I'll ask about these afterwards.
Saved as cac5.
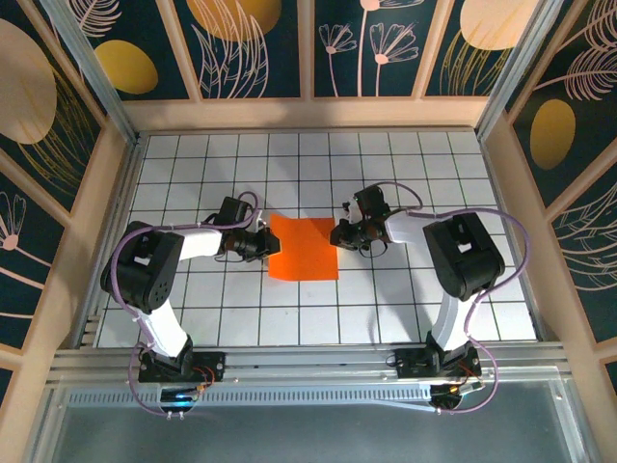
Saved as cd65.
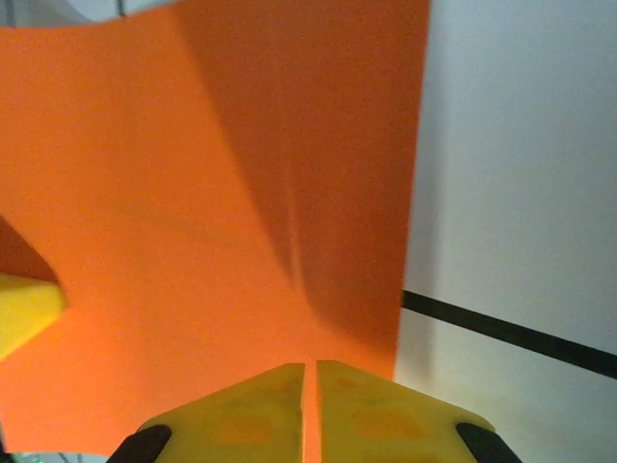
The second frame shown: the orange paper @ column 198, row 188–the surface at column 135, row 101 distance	4 cm.
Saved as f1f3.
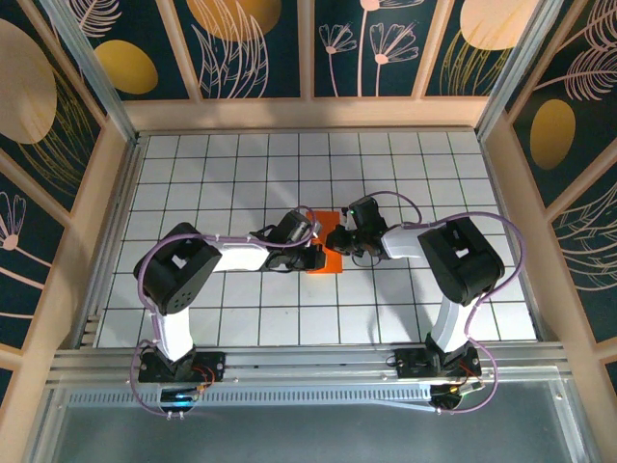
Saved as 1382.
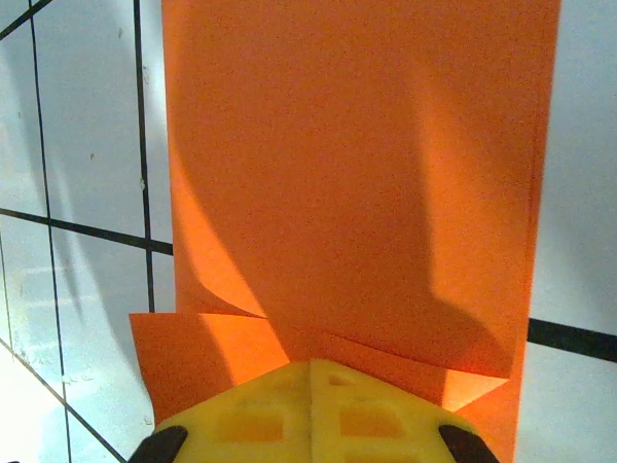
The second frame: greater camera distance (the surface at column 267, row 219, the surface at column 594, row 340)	The surface at column 267, row 219.
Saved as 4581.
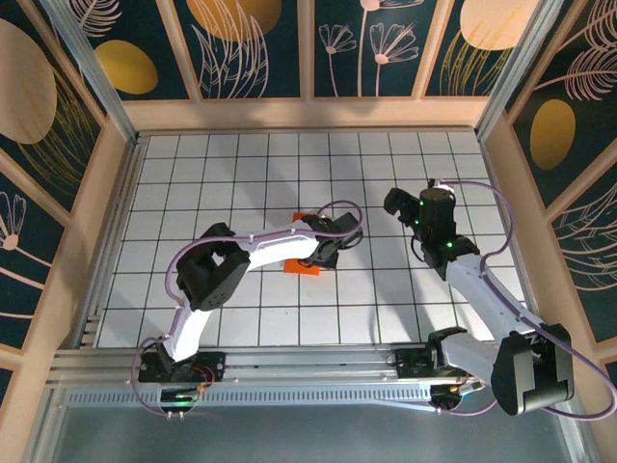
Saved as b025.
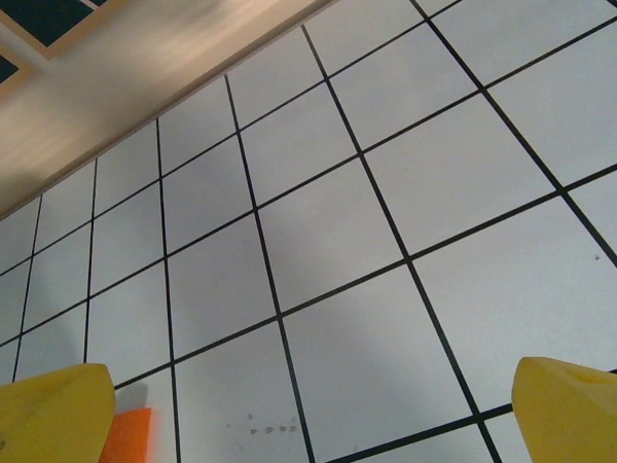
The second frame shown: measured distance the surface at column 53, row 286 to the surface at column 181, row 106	11 cm.
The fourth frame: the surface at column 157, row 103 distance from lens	13 cm.
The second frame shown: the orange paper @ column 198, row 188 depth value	12 cm.
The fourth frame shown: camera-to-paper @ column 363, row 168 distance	8 cm.
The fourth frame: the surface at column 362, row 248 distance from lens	8 cm.
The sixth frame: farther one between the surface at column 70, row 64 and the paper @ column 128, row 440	The surface at column 70, row 64.
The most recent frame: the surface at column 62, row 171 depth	54 cm.
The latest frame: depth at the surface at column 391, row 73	35 cm.
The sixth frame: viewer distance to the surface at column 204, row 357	31 cm.
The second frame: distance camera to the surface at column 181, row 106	12 cm.
